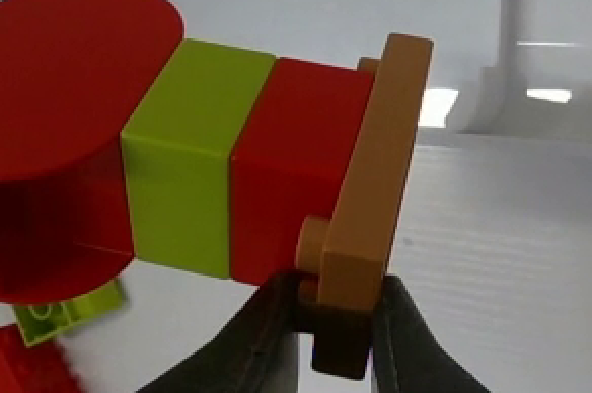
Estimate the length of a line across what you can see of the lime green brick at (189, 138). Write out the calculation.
Real size ~ 4.3 cm
Edges: (162, 264), (210, 43)
Size in the image = sqrt((210 - 162)**2 + (264 - 43)**2) = 226 px
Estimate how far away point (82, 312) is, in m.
0.368
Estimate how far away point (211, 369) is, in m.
0.096
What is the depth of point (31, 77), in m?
0.140
